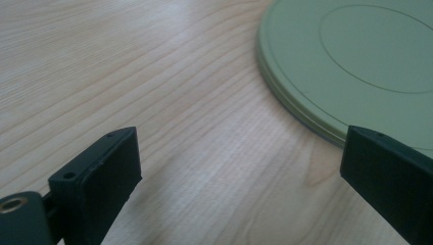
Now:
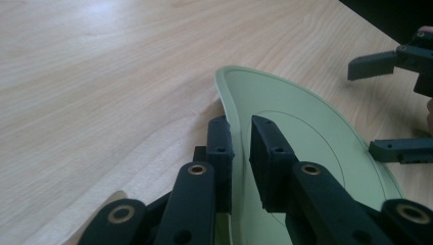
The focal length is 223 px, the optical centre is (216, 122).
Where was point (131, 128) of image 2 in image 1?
[196, 10]
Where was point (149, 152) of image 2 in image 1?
[210, 24]
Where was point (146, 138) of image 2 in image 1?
[208, 16]
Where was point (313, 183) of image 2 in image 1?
on the gripper
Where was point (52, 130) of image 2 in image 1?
[143, 12]
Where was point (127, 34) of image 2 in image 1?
out of view
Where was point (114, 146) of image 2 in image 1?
[184, 20]
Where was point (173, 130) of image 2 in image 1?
[229, 11]
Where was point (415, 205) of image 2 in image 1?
on the gripper
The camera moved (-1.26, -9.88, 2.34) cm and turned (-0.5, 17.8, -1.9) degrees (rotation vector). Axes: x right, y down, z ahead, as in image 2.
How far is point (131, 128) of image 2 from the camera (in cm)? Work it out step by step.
Same point in image 1: (196, 10)
Lens distortion: small
Corrected for the turn = (196, 10) rotated by (0.5, -17.8, 1.9) degrees = (126, -3)
Shift in y = -3 - 128 = -131 px
Pixels from centre = -3 - 122 = -125 px
Depth = (focal length × move down - pixels from centre × move ahead) / shift = (223 × (-9.88) - (-125) × 2.34) / (-131) = (-2203.24 - (-292.5)) / (-131) = -1910.74 / (-131) = 14.6 cm
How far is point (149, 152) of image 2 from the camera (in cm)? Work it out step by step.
Same point in image 1: (210, 24)
Lens distortion: small
Corrected for the turn = (210, 24) rotated by (0.5, -17.8, 1.9) degrees = (141, 15)
Shift in y = 15 - 152 = -137 px
Pixels from centre = 15 - 122 = -107 px
Depth = (focal length × move down - pixels from centre × move ahead) / shift = (223 × (-9.88) - (-107) × 2.34) / (-137) = (-2203.24 - (-250.38)) / (-137) = -1952.86 / (-137) = 14.3 cm
